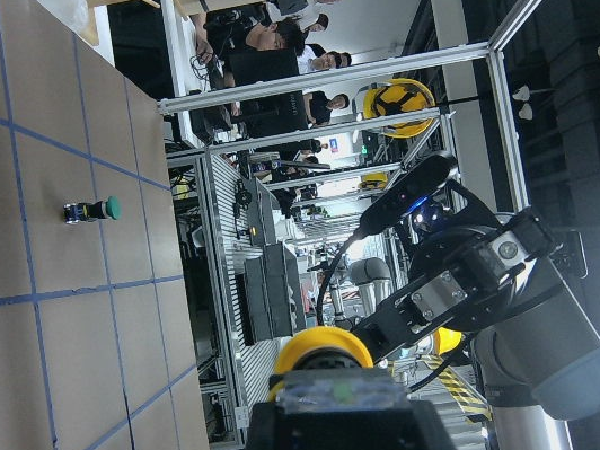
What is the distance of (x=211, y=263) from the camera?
2049 millimetres

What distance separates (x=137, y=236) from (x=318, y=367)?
3.338 feet

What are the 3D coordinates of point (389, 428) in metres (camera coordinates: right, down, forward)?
(0.023, 0.052, 0.131)

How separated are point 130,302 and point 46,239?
0.304m

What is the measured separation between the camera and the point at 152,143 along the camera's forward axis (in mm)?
1358

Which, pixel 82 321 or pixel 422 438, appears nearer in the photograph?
pixel 422 438

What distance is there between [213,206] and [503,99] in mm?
1171

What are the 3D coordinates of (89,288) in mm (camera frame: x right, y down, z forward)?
(-352, 106, 873)

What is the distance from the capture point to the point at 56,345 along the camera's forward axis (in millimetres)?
743

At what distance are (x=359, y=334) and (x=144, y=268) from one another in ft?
2.965

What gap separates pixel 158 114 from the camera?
57.06 inches

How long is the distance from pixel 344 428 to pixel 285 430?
1.5 centimetres

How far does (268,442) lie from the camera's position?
0.130 meters

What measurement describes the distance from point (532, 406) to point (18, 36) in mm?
845

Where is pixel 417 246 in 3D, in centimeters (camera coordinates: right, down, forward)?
(8.5, 1.6, 37.9)

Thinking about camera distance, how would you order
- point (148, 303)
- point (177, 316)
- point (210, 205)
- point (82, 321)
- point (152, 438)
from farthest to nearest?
point (210, 205)
point (177, 316)
point (148, 303)
point (152, 438)
point (82, 321)

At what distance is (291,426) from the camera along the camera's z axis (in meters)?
0.132

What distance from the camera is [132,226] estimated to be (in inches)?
43.90

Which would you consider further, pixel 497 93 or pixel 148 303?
pixel 497 93

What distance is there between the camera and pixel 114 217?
84.9 cm

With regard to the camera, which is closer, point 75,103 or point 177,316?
point 75,103

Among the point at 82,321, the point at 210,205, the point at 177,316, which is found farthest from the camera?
the point at 210,205

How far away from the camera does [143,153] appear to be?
1.272 metres
